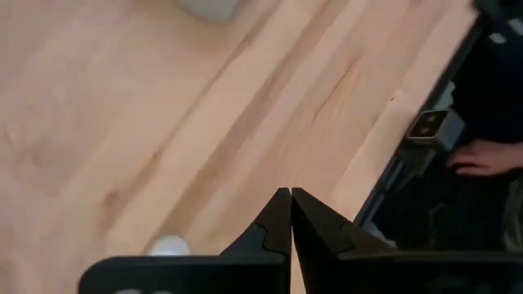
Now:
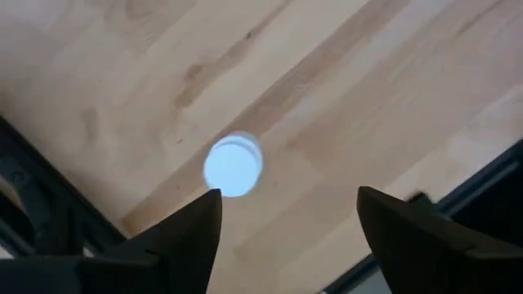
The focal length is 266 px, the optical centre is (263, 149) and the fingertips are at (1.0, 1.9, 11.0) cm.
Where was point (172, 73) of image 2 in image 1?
[90, 205]
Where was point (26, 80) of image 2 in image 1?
out of view
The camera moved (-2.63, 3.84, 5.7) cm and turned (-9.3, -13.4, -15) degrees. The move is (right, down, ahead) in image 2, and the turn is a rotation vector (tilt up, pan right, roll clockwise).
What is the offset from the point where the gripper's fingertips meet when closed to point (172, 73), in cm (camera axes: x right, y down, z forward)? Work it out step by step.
Same point in image 1: (90, 205)
Lens distortion: small
Without the rotation = (90, 205) rotated by (9.3, 13.4, 15) degrees = (166, 124)
Parallax in y = 124 - 73 = 51 px
Pixels from centre = 124 - 149 = -25 px
Depth = (focal length * move down - pixels from centre * move ahead) / parallax = (266 * 3.84 - (-25) * 5.7) / 51 = (1021.44 - (-142.5)) / 51 = 1163.94 / 51 = 22.8 cm
Right of the camera = (x - centre x) * depth / focal length = (172 - 263) * 22.8 / 266 = -7.8 cm
Down from the camera = (y - centre y) * depth / focal length = (73 - 149) * 22.8 / 266 = -6.5 cm
Offset = (right, down, depth) - fingertips = (-7.8, -6.5, 22.8) - (1.0, 1.9, 11.0) = (-8.8, -8.4, 11.8) cm
Between the fingers? no
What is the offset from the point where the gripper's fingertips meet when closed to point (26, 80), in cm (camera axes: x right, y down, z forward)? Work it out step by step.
Same point in image 1: out of view, so can't triangulate
Depth ≈ 23.3 cm
Right of the camera ≈ -21.1 cm
Down from the camera ≈ -6.2 cm
Offset = (right, down, depth) - fingertips = (-21.1, -6.2, 23.3) - (1.0, 1.9, 11.0) = (-22.1, -8.1, 12.3) cm
Between the fingers? no
